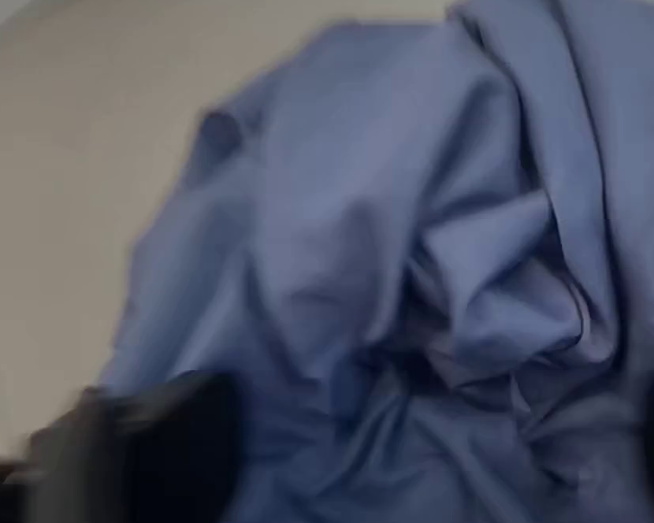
[request] Who's closer to the camera, the spot at [545, 246] or the spot at [128, 250]?
[reply] The spot at [545, 246].
[request] Now find how far the spot at [500, 50] is from the spot at [637, 232].
[reply] About 9.2cm.
[request] distance from camera to the spot at [83, 165]?
[reply] About 31.3cm.
[request] How much distance lies between the spot at [536, 216] and the spot at [545, 246], point to point?
[reply] About 1.2cm.
[request] What's the distance to the spot at [500, 50] from the camera position?
[reply] About 15.5cm.
[request] In three-dimensional space, how far apart are the spot at [128, 250] and the spot at [607, 313]?
[reply] About 23.8cm.
